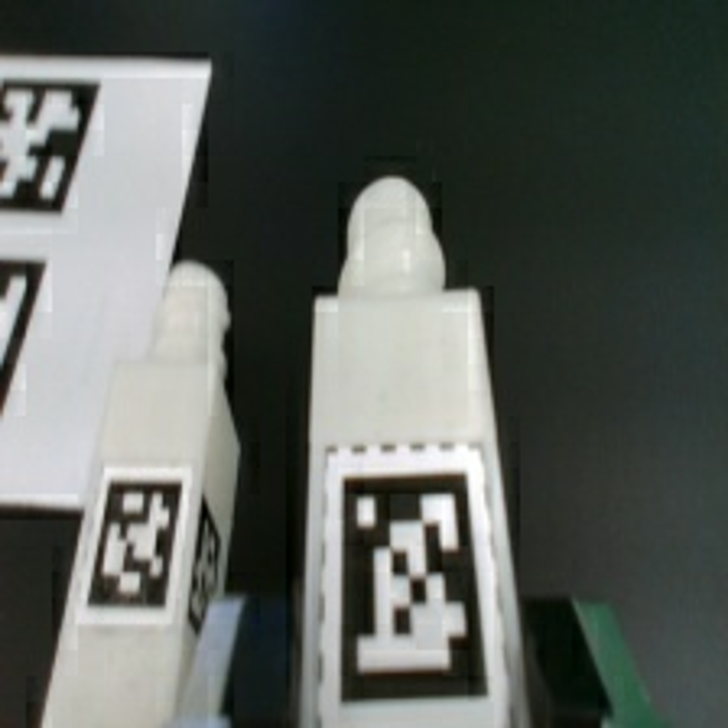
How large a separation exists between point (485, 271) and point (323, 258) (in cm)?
6.3

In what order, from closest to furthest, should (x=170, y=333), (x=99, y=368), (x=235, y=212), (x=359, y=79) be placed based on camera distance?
(x=170, y=333) → (x=99, y=368) → (x=235, y=212) → (x=359, y=79)

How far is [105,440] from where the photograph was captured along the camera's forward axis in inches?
5.63

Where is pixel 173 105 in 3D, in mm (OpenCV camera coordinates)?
(-87, -64, 230)

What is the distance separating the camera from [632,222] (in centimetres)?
20.6

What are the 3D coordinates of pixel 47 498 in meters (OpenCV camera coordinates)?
(-0.106, 0.026, 0.169)

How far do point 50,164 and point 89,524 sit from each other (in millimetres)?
128

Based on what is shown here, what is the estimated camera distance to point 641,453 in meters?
0.173

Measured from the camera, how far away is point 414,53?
0.240m

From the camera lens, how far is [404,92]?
0.760ft

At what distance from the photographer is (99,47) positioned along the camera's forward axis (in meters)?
0.246

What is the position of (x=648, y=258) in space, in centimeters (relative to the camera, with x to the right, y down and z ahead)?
(10.8, -2.2, 20.0)

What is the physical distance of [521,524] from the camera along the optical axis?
165mm

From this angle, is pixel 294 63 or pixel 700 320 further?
pixel 294 63

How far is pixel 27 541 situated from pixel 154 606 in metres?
0.067

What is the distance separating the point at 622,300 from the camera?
19.3cm

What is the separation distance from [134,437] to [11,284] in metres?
0.096

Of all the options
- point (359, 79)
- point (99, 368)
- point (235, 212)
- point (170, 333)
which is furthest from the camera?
point (359, 79)

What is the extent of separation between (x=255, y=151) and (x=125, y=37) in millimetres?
82

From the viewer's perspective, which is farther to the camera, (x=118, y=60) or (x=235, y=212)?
(x=118, y=60)

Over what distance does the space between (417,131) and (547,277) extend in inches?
2.61

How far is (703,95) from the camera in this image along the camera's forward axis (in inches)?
9.01
